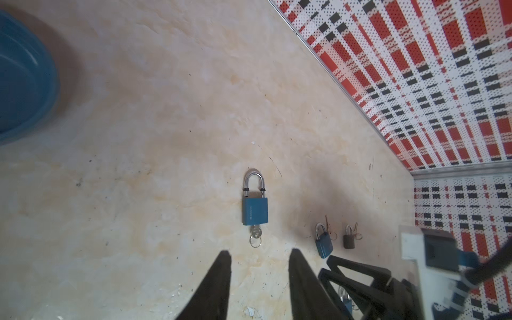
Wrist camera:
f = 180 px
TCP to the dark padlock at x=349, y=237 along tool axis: 24.2 cm
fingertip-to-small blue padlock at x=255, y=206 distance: 19.7 cm
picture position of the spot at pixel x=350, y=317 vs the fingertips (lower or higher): Lower
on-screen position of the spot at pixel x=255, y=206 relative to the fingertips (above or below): Above
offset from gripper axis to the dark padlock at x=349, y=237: Right: 21.8 cm, down: 26.2 cm
